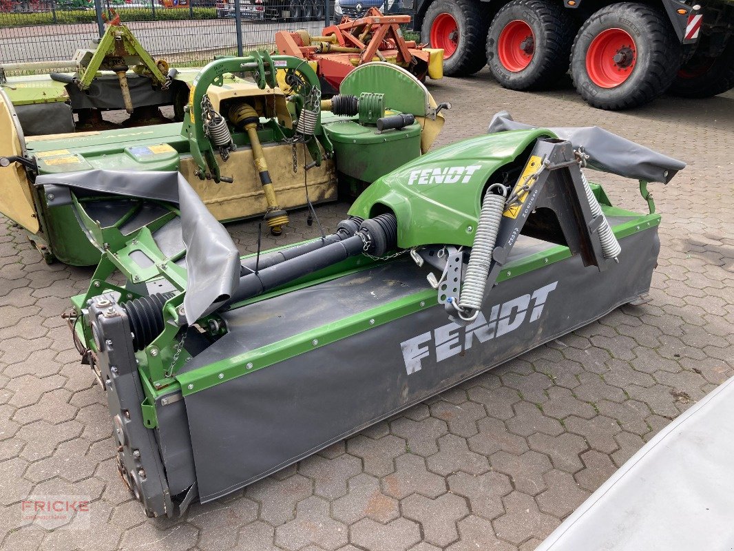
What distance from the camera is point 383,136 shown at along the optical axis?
16.2 feet

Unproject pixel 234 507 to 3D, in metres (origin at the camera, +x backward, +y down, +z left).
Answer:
(-2.41, 0.93, 0.53)

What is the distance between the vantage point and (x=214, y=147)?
4.59 meters

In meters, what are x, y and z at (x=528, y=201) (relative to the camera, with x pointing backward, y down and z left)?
(-2.46, -0.30, -0.66)

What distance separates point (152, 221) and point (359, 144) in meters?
2.30

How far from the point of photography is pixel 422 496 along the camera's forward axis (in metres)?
2.48

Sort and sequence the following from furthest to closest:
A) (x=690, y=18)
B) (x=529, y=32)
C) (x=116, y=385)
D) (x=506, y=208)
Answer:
(x=529, y=32)
(x=690, y=18)
(x=506, y=208)
(x=116, y=385)

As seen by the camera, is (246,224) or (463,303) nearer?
(463,303)

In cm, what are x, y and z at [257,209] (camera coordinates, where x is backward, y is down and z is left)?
(-494, -54, 89)

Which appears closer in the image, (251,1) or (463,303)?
(463,303)

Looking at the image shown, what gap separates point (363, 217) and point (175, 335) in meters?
1.23

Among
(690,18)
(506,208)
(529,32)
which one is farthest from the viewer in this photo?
(529,32)

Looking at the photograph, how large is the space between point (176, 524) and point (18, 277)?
2.64 metres

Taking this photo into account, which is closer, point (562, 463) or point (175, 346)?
point (175, 346)

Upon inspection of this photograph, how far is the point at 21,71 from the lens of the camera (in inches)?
308

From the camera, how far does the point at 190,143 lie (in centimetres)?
436

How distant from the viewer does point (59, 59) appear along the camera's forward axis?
10.4 meters

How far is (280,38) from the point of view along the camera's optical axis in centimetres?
843

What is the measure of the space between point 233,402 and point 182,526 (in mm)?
546

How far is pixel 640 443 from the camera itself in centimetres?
280

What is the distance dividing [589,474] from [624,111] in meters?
7.54

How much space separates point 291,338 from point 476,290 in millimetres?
746

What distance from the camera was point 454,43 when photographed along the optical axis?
11258 mm
